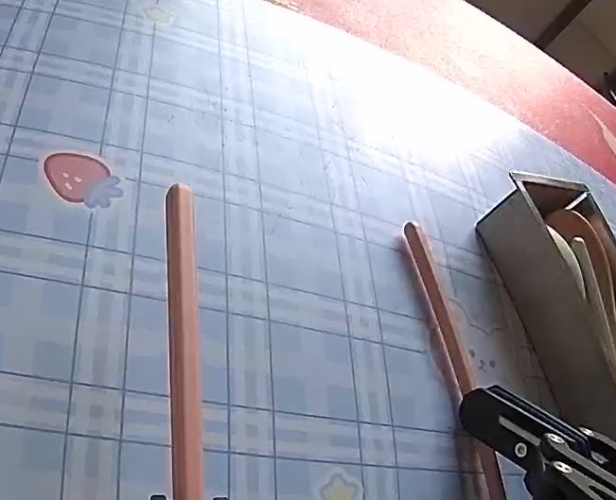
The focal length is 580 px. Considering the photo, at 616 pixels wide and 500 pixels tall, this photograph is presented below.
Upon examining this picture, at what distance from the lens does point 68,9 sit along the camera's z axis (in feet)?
0.838

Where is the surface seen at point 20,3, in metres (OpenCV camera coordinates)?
(-0.131, -0.128, 0.244)

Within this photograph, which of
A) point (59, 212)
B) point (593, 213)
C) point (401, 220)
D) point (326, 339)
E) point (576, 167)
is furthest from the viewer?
point (576, 167)

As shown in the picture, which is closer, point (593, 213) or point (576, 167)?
point (593, 213)

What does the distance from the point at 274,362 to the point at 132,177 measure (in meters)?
0.088

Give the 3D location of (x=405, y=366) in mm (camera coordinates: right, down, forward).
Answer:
(40, 46, 232)

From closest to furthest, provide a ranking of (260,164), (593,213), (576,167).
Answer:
(260,164)
(593,213)
(576,167)

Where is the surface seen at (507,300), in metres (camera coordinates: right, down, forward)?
(0.107, 0.023, 0.298)

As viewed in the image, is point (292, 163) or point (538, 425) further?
point (292, 163)

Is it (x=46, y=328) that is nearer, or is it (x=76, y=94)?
(x=46, y=328)

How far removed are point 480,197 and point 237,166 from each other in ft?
0.536

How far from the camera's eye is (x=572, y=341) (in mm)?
266

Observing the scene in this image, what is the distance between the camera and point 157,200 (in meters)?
0.213

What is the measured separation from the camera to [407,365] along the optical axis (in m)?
0.233

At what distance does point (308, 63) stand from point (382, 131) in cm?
5.7

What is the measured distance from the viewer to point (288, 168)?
0.261 m

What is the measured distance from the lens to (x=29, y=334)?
6.27 inches

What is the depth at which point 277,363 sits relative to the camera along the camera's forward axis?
20.0 centimetres

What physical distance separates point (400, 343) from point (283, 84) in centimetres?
14.8

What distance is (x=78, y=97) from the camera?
0.224 metres

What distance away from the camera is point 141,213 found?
206 millimetres

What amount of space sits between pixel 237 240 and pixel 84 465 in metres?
0.105

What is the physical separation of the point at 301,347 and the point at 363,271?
0.054 meters
